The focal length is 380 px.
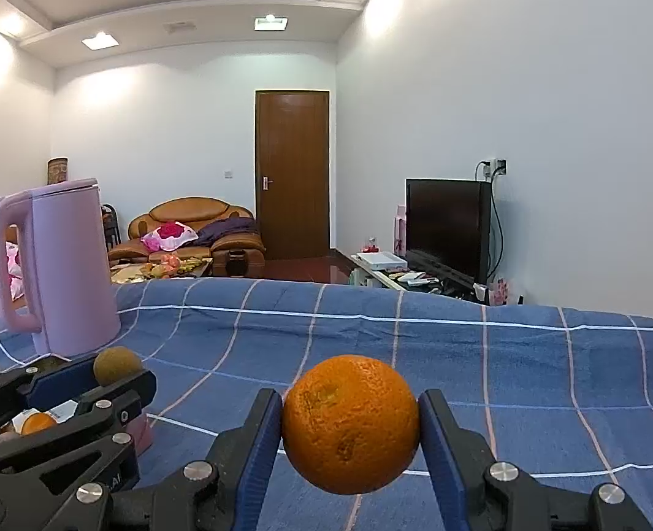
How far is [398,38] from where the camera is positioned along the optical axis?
2450mm

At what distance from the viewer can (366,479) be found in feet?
0.311

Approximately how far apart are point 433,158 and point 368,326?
2.002 meters

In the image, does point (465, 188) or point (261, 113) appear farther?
point (261, 113)

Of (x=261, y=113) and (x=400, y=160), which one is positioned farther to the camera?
(x=261, y=113)

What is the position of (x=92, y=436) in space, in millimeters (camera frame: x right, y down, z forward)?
(-88, 61, 110)

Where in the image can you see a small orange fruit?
(35, 422)

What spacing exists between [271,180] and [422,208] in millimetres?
2677

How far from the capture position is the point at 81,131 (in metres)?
3.626

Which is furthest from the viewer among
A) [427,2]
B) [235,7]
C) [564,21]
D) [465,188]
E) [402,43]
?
[235,7]

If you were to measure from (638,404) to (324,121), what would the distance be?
4.493m

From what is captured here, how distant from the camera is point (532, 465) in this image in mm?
207

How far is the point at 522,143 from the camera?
1376 millimetres

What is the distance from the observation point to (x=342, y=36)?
389.9 cm

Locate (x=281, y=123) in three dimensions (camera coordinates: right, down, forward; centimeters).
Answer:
(-54.4, -168.4, 421.4)

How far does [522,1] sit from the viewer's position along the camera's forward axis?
1178mm

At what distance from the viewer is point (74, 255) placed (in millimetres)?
391

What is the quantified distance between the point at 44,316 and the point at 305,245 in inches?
164.86
